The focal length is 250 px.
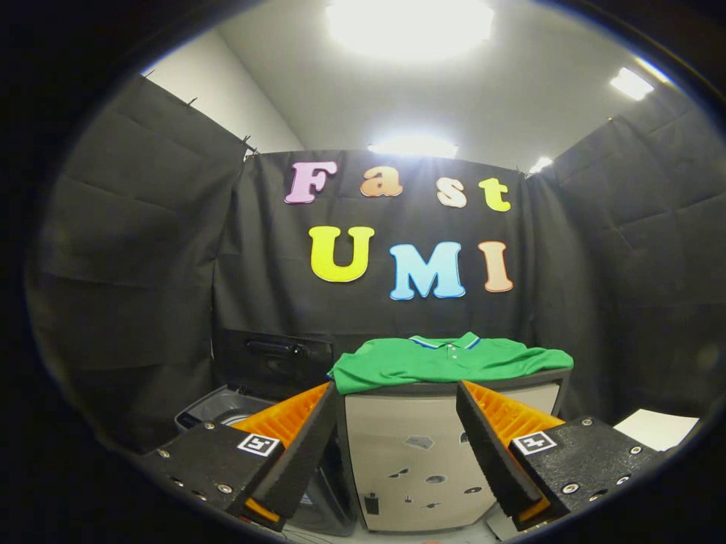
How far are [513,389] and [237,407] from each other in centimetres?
75.3

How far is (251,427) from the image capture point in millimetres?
83

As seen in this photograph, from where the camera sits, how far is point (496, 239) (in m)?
1.170

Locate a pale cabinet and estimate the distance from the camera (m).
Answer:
(427, 446), 0.292 m

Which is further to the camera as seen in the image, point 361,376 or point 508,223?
point 508,223

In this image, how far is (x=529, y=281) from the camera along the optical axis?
1.064m

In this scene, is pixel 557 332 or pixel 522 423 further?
pixel 557 332

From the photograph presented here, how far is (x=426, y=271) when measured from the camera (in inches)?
45.88

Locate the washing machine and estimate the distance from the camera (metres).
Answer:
[230, 408], 0.580 metres

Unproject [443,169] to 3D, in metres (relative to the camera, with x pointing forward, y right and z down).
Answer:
(1.370, 0.475, -0.744)

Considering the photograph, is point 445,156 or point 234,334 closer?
point 234,334

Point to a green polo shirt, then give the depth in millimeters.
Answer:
(442, 360), 365 millimeters

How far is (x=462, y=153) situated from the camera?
2.618m

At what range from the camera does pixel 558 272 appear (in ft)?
2.996

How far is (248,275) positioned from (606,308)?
1616mm

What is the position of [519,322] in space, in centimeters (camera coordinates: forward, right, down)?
(103.4, 76.9, 28.7)

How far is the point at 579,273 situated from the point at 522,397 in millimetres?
915

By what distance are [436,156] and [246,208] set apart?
1221mm

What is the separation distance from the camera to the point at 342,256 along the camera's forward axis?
1.227m

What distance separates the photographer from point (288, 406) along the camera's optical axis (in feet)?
0.357
